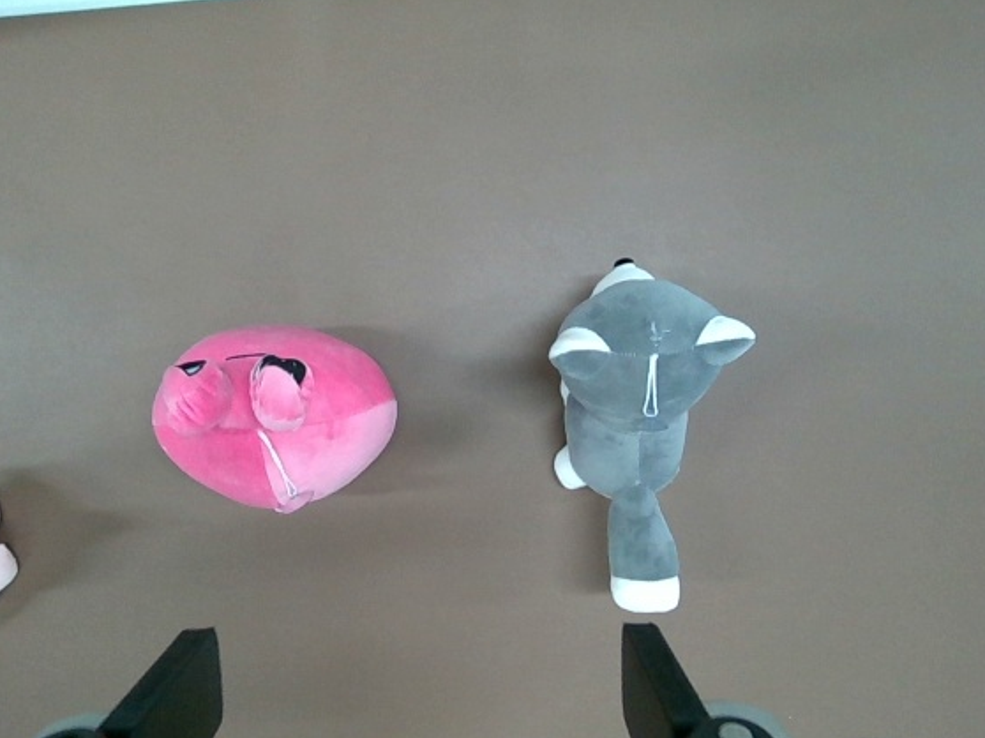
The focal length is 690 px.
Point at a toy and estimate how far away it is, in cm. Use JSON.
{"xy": [272, 414], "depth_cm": 44.4}
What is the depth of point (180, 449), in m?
0.511
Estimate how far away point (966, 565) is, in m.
0.631
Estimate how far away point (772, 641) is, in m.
0.641
